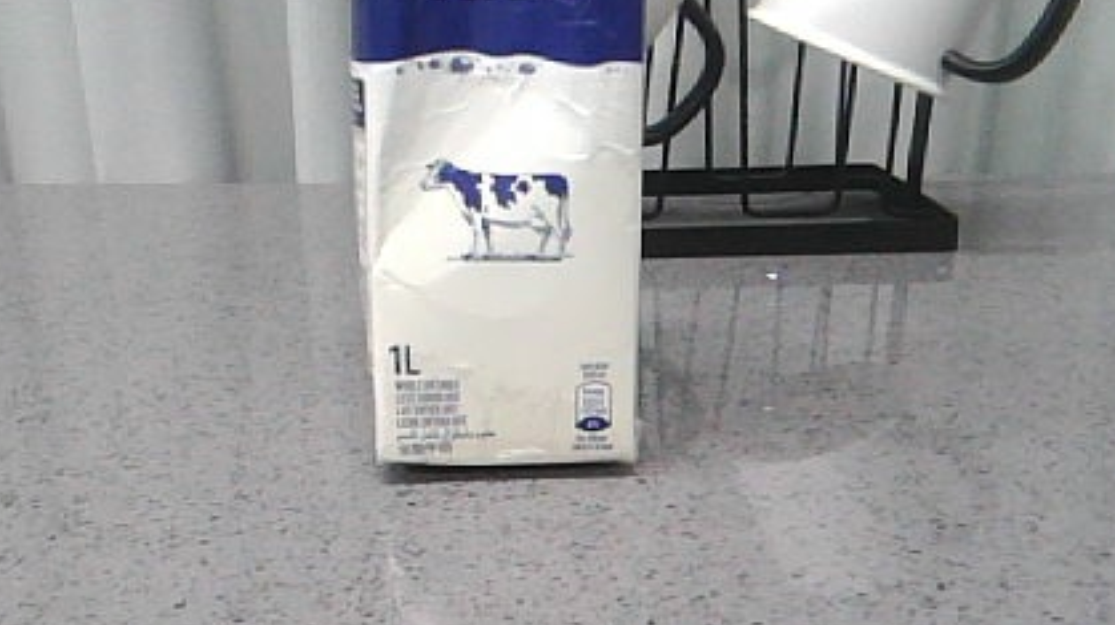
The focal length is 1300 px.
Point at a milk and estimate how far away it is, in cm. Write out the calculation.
Pixel: (496, 70)
Endpoints: (358, 178), (640, 182)
Span in the image = sqrt((640 - 358)^2 + (182 - 178)^2) = 282 px
Physical span ≈ 7.3 cm
Depth = focal length * physical span / span in the image = 1300 * 7.3 / 282 = 33.7 cm
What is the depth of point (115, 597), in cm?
31.7
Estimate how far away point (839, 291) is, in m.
0.537
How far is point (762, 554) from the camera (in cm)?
32.9
